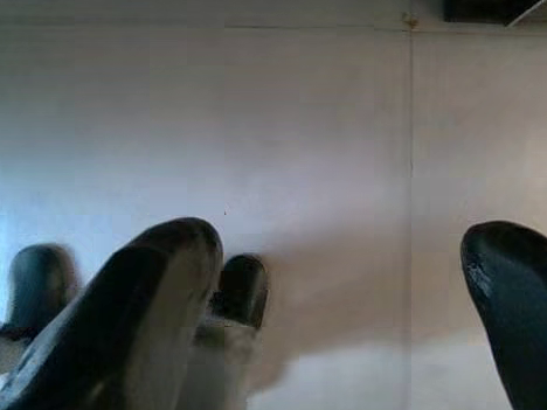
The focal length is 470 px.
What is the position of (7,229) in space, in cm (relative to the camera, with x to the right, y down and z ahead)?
(-36.1, 3.3, 66.1)

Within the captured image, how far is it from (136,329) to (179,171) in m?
0.590

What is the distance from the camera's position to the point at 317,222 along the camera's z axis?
0.633 m

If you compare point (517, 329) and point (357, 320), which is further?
point (357, 320)

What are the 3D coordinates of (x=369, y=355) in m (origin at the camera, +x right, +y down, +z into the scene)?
(0.131, 0.203, 0.636)

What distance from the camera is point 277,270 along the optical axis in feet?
2.088

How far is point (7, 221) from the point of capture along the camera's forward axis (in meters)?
0.661

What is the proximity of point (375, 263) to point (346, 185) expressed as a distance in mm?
112

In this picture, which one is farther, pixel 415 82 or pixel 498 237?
pixel 415 82

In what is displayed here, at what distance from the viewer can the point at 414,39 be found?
2.040ft

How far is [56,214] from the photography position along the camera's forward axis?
0.655 metres

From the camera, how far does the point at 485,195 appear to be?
24.41 inches

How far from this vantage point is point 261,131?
0.634 meters

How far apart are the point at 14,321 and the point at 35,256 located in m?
0.086

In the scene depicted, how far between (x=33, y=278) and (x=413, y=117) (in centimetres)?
54.1

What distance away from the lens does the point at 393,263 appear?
24.71 inches

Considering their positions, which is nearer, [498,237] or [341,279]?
[498,237]

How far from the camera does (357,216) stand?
63.0 cm

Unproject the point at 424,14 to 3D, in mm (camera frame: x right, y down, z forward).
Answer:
(206, -260, 620)

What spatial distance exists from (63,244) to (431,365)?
20.67 inches

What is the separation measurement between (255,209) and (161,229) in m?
0.547
